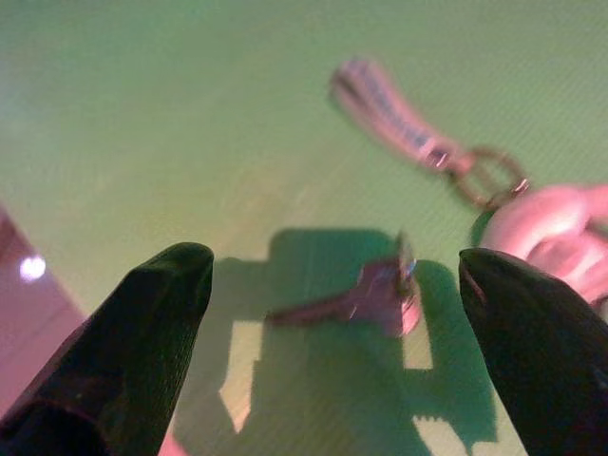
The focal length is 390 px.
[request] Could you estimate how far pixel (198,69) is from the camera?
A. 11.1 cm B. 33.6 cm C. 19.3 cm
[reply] C
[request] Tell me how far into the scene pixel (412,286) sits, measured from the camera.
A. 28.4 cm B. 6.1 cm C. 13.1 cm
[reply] C
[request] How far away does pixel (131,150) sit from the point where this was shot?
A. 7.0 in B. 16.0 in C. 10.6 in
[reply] A
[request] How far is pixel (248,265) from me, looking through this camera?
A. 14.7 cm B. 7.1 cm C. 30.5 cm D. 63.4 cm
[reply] A
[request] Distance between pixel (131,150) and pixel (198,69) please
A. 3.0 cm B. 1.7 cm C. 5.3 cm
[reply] C
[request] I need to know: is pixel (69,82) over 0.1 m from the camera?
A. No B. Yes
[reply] B
